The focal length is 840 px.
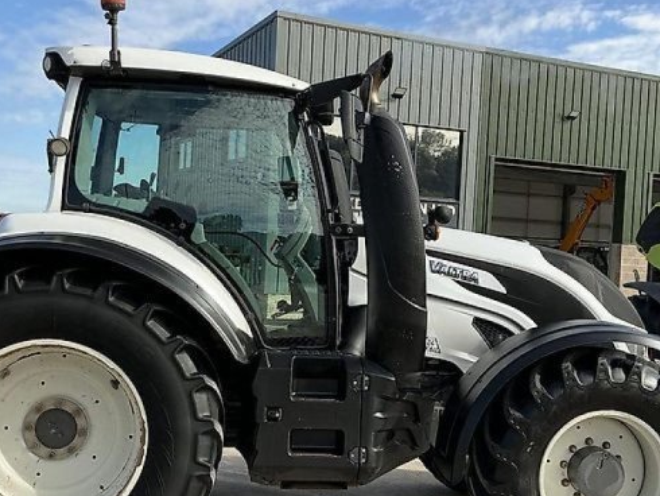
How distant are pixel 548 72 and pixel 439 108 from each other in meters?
3.04

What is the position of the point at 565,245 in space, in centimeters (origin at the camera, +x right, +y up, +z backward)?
(546, 5, -1944)

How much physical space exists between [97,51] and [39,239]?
0.87 m

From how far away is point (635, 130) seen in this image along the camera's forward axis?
62.6 ft

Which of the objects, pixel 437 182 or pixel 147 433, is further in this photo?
pixel 437 182

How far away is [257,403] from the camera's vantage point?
3491 millimetres

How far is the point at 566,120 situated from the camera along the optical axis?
1831 centimetres

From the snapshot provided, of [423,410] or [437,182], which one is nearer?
[423,410]

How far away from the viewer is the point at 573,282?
415 centimetres

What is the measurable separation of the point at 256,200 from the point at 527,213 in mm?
24291

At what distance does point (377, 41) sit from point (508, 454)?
13.4 m

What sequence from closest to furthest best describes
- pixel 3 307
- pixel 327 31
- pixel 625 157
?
pixel 3 307
pixel 327 31
pixel 625 157

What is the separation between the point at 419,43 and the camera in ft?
53.7

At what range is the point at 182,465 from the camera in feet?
10.9

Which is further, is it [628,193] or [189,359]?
[628,193]

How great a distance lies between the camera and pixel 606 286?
444 centimetres

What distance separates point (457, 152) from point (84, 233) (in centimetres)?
1414

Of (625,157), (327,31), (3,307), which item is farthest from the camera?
(625,157)

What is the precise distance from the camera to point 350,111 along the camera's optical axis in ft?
11.3

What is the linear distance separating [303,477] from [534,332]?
121 centimetres

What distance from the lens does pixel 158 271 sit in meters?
3.35

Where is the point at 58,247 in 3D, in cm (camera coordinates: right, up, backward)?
(-105, 0, -327)

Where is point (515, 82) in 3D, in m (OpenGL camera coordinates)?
(3.85, 3.43, -17.51)
